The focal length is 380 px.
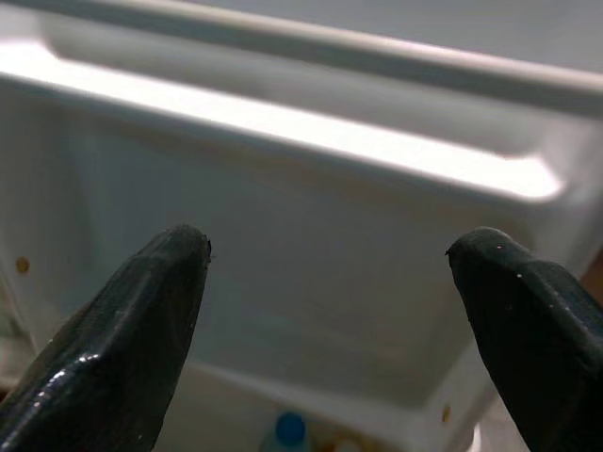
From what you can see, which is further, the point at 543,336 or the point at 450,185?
the point at 450,185

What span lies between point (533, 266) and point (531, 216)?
0.331 feet

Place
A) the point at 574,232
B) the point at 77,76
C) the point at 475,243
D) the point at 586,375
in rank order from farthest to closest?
the point at 77,76 → the point at 574,232 → the point at 475,243 → the point at 586,375

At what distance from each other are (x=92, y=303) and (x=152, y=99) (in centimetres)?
15.5

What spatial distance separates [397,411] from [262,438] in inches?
7.35

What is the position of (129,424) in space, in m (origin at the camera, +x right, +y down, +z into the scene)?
(-0.028, 0.034, 0.062)

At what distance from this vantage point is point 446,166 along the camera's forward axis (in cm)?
16.4

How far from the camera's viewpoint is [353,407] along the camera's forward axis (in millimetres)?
289

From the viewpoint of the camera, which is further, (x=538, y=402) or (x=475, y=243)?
(x=475, y=243)

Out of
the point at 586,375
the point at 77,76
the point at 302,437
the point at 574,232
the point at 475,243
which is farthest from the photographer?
the point at 302,437

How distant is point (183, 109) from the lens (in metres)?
0.185

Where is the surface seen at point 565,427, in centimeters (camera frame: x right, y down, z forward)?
(4.4, 3.4, 6.2)

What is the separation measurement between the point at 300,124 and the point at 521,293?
0.428 feet

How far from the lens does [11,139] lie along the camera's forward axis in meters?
0.253

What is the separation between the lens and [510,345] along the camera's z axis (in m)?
0.075

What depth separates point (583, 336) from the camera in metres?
0.058

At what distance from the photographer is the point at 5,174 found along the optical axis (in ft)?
0.857

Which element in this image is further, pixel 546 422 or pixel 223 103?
pixel 223 103

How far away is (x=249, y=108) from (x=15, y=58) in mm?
149

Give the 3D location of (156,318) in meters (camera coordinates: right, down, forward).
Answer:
(-0.026, 0.017, 0.068)

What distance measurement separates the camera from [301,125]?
0.179m

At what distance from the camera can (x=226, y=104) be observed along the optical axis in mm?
191

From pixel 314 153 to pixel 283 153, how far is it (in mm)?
15
